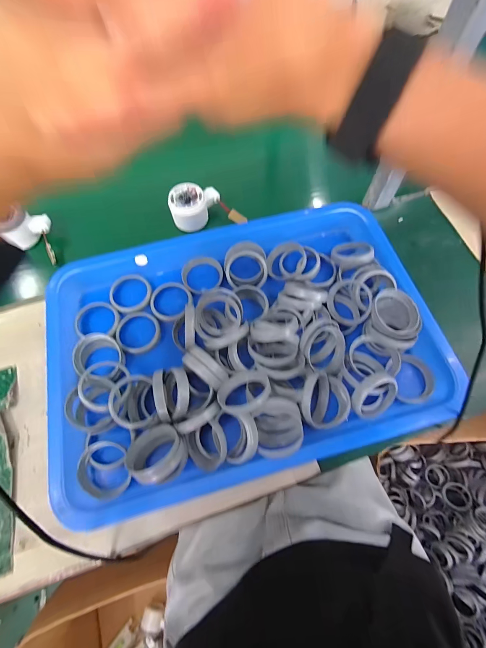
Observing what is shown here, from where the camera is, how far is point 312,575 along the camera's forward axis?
1.236 ft

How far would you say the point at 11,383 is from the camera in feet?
1.262

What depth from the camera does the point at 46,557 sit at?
30.8 cm

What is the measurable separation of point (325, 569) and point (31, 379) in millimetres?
454

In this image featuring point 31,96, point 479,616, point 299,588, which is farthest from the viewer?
point 479,616

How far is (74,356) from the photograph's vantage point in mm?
371

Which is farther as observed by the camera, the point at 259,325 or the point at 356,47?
the point at 259,325

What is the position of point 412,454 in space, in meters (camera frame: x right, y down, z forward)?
(0.457, 0.353, 0.803)

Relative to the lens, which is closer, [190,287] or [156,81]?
[156,81]

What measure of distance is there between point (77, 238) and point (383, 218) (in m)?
0.508

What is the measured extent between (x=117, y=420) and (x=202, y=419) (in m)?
0.097

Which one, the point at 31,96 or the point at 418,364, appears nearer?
the point at 31,96

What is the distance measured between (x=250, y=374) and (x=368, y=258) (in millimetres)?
236

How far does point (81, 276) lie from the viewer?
394 mm

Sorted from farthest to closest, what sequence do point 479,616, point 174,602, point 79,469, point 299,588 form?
1. point 479,616
2. point 174,602
3. point 299,588
4. point 79,469

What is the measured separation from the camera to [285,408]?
328mm

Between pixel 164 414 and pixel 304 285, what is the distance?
253 millimetres

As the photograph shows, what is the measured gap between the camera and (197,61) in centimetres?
12.6

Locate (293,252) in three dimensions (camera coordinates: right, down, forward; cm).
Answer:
(7.5, -10.6, 44.3)

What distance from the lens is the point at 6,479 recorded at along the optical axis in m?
0.338

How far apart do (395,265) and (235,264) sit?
0.732 feet

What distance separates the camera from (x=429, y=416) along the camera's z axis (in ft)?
1.101

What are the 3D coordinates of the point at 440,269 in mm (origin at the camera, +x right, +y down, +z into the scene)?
(288, -79, 433)
